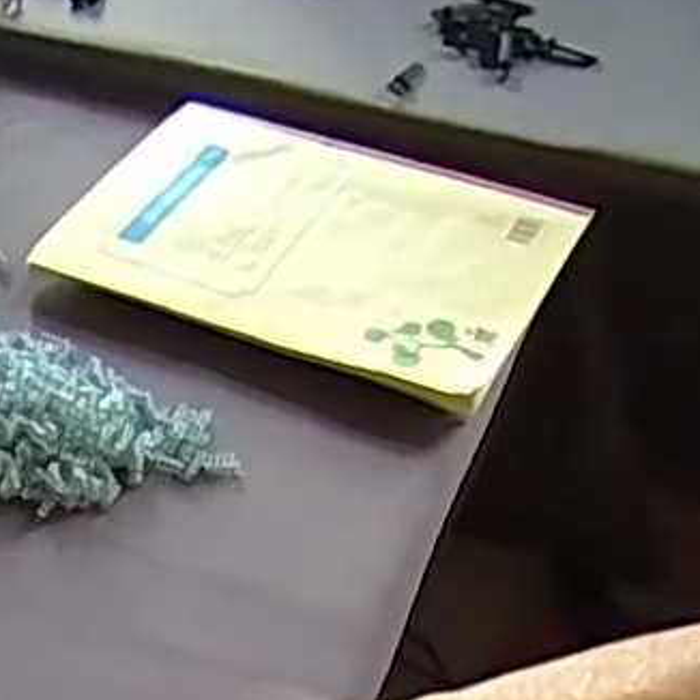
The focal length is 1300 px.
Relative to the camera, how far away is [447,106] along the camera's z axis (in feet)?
2.12

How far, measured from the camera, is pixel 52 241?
55.7cm

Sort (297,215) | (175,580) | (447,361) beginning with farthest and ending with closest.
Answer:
(297,215), (447,361), (175,580)

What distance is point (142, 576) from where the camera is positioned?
0.44 metres

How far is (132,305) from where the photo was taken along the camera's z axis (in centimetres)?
54.0

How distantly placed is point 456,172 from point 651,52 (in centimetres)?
15.6

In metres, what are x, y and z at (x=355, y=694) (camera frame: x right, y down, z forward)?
(0.002, 0.110, 0.409)

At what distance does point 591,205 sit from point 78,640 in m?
0.30

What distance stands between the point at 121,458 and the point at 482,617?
535 millimetres

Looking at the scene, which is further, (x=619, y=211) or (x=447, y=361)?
(x=619, y=211)

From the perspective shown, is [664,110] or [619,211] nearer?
[619,211]

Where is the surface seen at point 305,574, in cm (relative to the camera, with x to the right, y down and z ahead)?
(-1.5, 7.8, 44.6)

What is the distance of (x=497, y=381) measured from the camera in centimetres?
49.8

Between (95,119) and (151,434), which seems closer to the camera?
(151,434)

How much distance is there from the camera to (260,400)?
507 mm

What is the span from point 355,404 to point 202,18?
0.944ft

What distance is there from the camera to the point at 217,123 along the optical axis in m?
0.63

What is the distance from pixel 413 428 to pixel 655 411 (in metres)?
0.23

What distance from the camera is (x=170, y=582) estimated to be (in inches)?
17.39

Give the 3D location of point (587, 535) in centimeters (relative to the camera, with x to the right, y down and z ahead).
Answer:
(16.9, 13.3, 93.5)

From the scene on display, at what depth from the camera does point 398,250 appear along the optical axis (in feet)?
1.83

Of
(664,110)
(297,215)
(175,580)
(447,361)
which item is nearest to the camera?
(175,580)

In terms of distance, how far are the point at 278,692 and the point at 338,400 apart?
0.14m
